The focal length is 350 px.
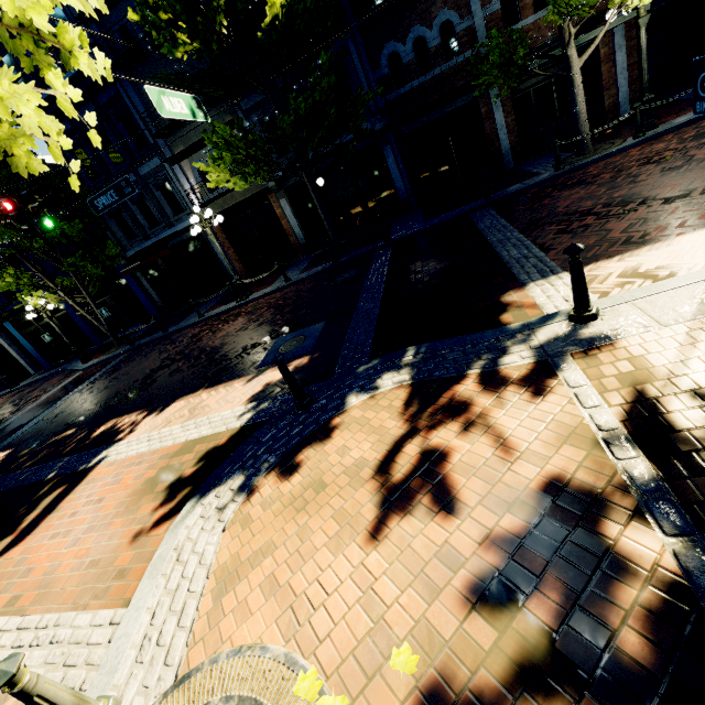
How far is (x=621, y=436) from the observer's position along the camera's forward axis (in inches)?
102

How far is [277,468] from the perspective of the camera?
421 centimetres

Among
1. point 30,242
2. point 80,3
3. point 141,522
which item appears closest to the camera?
point 80,3

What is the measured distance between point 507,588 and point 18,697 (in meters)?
2.99

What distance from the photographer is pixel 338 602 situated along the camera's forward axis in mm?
2459

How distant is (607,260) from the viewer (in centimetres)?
511

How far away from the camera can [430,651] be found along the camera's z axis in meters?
2.02

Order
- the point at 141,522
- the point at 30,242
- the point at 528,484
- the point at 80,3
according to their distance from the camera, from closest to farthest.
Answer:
the point at 80,3 < the point at 528,484 < the point at 141,522 < the point at 30,242

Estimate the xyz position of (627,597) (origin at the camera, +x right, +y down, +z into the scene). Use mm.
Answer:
(1451, 1294, 1861)

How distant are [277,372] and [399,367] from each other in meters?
2.75

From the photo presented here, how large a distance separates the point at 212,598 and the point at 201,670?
59 centimetres

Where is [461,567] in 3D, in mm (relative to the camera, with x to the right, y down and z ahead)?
(714, 1418, 2320)

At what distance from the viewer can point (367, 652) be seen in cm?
214

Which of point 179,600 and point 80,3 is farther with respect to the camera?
point 179,600

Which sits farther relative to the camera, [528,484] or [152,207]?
[152,207]

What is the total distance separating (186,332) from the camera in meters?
14.1

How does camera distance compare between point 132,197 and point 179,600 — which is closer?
point 179,600

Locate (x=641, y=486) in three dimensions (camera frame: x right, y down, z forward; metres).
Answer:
(1.86, 0.86, 2.26)

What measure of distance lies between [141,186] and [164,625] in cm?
1894

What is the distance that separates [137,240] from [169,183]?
3696 millimetres

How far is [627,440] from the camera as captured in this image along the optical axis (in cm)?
256

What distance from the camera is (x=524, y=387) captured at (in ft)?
11.4

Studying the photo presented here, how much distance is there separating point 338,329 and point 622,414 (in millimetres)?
5183
